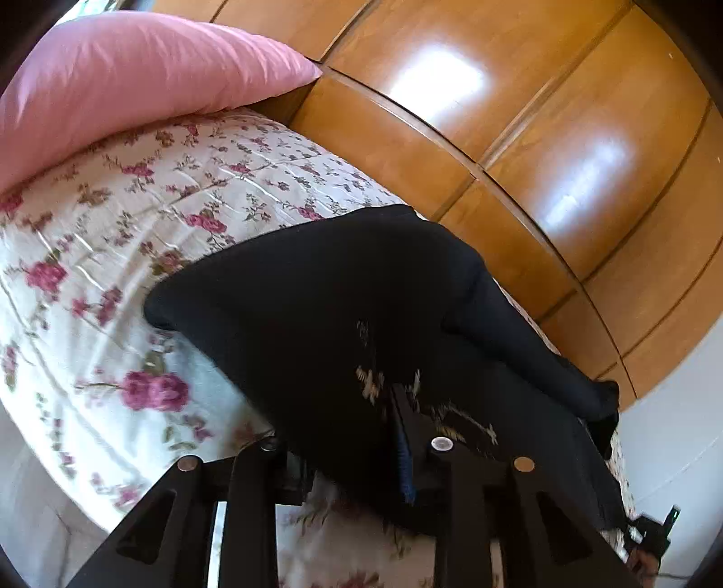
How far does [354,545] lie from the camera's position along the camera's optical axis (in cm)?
9.3

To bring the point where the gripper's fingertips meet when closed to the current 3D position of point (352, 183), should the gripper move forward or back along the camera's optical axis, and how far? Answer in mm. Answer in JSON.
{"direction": "forward", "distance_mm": 205}

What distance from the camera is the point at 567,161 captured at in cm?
35.8

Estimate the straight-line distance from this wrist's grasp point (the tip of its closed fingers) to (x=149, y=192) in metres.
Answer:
0.20

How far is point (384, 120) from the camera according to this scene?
16.61 inches

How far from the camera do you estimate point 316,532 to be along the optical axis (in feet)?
0.30

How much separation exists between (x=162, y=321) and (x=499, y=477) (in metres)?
0.14

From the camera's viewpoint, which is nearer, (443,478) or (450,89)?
(443,478)

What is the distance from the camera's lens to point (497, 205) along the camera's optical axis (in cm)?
45.6

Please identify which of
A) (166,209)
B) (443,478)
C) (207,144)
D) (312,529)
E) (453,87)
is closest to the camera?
(443,478)

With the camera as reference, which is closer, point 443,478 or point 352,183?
point 443,478

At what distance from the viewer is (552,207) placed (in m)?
0.42

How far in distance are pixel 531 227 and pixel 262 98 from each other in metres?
0.56

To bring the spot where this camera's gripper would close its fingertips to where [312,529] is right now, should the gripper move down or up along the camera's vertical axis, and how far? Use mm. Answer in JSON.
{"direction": "down", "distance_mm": 61}

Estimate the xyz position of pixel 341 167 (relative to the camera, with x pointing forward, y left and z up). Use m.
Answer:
(0.362, 0.021, 0.206)

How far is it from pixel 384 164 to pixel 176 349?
19.04 inches

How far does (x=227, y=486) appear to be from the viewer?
0.06m

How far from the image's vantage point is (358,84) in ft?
1.27

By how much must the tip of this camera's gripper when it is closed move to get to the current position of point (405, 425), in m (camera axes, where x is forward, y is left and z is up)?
(-0.043, -0.017, -0.005)

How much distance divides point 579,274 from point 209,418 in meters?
0.70

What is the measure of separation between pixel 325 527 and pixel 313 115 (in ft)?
1.94

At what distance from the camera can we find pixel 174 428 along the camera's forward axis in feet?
0.28

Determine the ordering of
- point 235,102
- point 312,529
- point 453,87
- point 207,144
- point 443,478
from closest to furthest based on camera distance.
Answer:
point 443,478 < point 312,529 < point 207,144 < point 235,102 < point 453,87

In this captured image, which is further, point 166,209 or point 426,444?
point 166,209

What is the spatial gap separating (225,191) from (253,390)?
0.581 feet

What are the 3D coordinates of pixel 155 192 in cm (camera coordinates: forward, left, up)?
(14.9, 14.8, 8.6)

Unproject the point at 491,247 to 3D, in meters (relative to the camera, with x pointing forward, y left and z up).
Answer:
(0.504, -0.276, 0.127)
